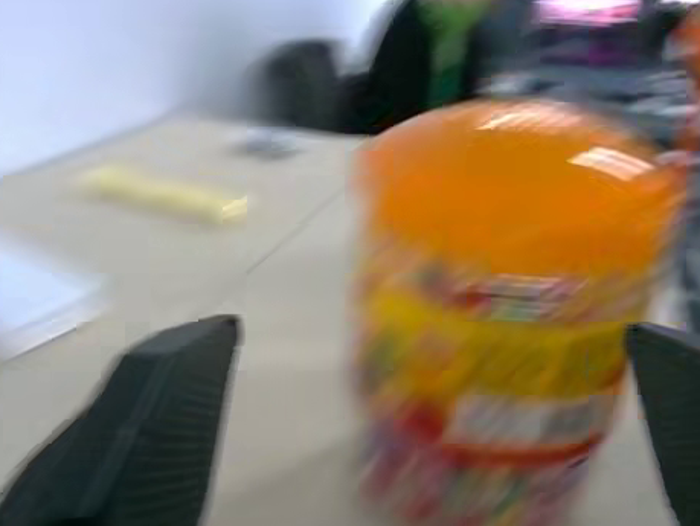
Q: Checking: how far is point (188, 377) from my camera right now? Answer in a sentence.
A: The camera is 3.1 in from point (188, 377).
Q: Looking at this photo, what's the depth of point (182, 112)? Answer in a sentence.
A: I'd say 36.0 in.
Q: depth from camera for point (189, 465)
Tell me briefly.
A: 3.0 in, roughly.
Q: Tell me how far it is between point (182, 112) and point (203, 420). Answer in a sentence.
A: They're about 35.3 in apart.
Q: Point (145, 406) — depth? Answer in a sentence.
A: It's roughly 2.6 in from the lens.
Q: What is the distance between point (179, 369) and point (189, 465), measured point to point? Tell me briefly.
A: Somewhere around 0.5 in.
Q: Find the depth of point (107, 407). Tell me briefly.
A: Around 2.6 in.
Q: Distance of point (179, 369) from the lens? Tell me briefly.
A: Approximately 3.0 in.
